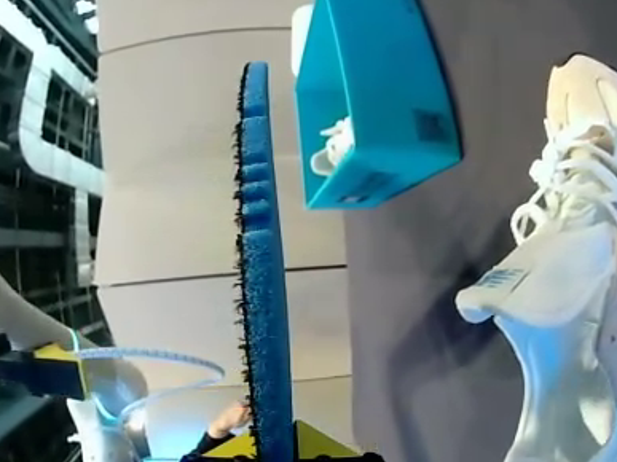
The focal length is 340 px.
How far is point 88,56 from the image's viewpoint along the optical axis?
203.85 inches

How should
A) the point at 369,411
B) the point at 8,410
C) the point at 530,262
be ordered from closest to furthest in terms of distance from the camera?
the point at 530,262 → the point at 369,411 → the point at 8,410

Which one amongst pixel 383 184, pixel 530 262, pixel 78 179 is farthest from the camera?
pixel 78 179

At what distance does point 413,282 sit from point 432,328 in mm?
91

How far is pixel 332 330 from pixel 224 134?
4.153ft

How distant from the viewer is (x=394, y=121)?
0.37m

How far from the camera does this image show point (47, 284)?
16.356ft

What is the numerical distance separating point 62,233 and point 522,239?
7326 millimetres

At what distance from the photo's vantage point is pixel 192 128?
1760 millimetres

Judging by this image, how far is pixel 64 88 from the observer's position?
4837mm

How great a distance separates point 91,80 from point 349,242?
24.276ft

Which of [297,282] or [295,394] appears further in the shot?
[295,394]

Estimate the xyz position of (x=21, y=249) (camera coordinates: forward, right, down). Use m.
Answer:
(4.311, -4.979, 0.018)

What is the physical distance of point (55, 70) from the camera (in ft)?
14.52

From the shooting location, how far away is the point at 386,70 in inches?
14.81

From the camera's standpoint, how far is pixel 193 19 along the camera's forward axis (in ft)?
5.25

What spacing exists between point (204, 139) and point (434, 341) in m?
1.68

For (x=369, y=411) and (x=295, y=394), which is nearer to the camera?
(x=369, y=411)

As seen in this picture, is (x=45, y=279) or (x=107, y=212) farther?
(x=45, y=279)

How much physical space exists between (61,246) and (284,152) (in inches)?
235.97

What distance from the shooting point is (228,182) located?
178.5 cm

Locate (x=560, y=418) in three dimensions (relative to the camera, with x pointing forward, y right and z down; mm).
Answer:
(151, 174, 111)

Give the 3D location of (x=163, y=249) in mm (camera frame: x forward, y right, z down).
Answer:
(1630, -749, 75)
